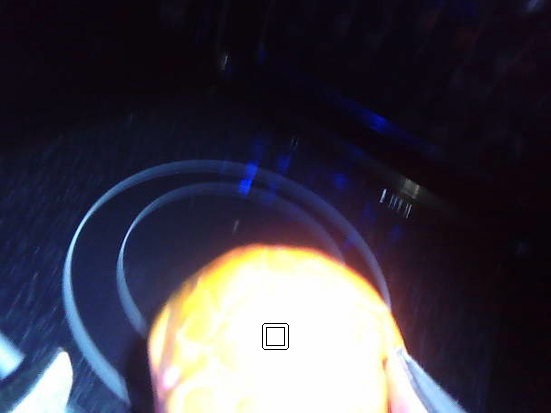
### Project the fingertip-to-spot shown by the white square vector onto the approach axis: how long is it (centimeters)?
0.5

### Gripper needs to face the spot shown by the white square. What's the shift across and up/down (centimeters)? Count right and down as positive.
(1.1, 0.0)

